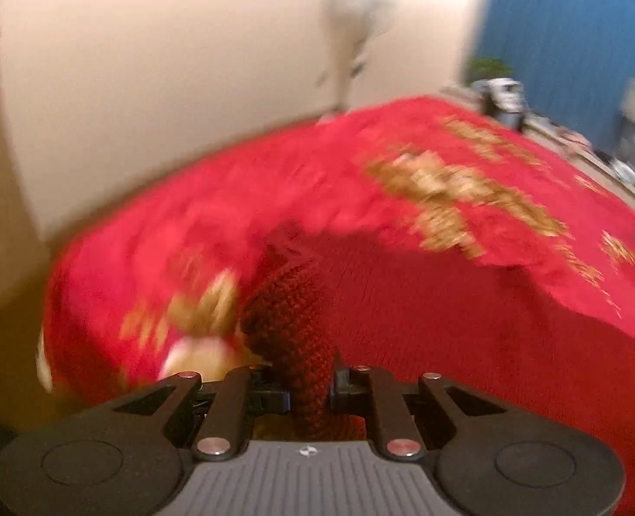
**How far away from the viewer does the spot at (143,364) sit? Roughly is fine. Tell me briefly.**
25 cm, roughly.

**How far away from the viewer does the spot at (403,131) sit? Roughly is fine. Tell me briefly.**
84 cm, roughly.

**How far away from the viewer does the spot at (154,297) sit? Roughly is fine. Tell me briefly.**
31 cm, roughly.

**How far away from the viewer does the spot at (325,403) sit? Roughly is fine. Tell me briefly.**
10 cm, roughly.

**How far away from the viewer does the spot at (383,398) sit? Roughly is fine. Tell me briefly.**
8 cm, roughly.

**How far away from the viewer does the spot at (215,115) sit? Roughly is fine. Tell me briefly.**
143 cm, roughly.

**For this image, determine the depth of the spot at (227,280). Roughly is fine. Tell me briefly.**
That's 34 cm.

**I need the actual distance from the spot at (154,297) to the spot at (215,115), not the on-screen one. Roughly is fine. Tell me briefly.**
I get 138 cm.

